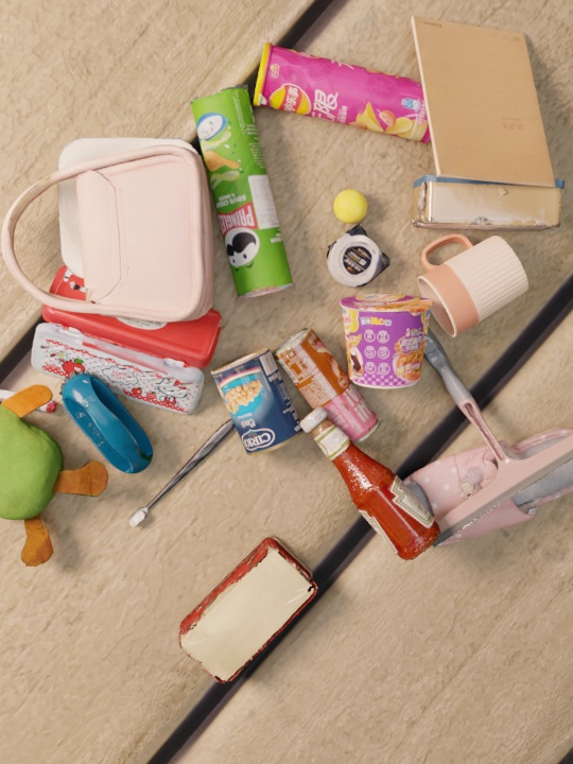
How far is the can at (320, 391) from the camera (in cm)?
116.9
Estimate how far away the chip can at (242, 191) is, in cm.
112.5
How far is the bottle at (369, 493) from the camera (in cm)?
113.5
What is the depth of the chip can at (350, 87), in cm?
112.6
